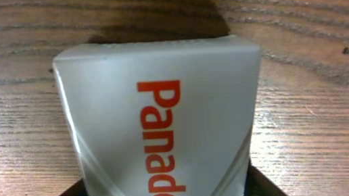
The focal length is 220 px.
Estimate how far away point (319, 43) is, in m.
0.076
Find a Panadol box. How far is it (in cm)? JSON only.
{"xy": [159, 127], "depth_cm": 6.4}
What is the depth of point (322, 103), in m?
0.085
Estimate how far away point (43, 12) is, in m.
0.071
